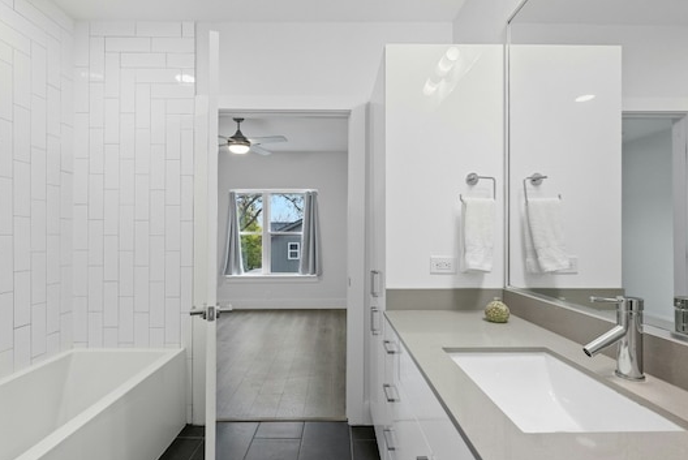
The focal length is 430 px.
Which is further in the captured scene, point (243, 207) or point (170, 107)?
point (243, 207)

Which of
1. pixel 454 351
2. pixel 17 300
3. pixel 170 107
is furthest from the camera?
pixel 170 107

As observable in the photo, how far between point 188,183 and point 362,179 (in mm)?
1084

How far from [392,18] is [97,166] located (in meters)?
2.04

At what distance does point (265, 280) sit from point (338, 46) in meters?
4.77

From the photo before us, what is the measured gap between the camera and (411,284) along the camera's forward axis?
1942mm

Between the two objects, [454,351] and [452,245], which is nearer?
[454,351]

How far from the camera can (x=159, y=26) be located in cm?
265

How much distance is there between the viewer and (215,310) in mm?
1723

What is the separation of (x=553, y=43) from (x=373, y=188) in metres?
1.10

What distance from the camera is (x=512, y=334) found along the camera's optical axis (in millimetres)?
1506

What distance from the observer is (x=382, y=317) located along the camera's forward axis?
6.59ft

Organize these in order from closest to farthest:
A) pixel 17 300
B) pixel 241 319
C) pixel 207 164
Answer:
1. pixel 207 164
2. pixel 17 300
3. pixel 241 319

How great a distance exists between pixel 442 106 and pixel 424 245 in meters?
0.64

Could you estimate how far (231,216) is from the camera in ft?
22.4

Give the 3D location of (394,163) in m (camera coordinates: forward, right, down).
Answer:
(1.95, 0.23, -0.30)

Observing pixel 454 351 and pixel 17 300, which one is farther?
pixel 17 300

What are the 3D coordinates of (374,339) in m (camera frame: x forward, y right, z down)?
(2.30, 0.16, 0.59)

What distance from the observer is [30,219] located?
227cm

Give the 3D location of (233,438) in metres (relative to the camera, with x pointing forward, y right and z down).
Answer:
(2.45, -0.64, 1.20)

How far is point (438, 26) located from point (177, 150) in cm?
179

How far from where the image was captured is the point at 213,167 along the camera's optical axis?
1.73 m

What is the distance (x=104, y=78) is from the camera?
264 centimetres
